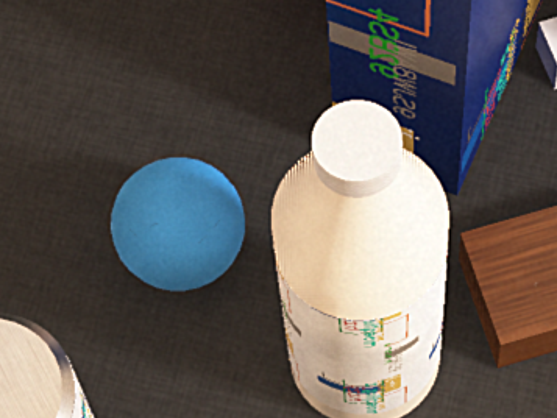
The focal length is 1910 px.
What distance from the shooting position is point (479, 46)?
0.747 meters

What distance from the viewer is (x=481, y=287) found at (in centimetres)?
79.3

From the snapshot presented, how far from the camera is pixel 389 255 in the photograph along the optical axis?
26.04 inches

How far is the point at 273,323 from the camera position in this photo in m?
0.821

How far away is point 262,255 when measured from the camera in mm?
835

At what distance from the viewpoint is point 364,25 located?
0.740m

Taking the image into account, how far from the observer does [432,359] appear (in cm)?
77.4

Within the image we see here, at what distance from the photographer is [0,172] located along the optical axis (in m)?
0.859
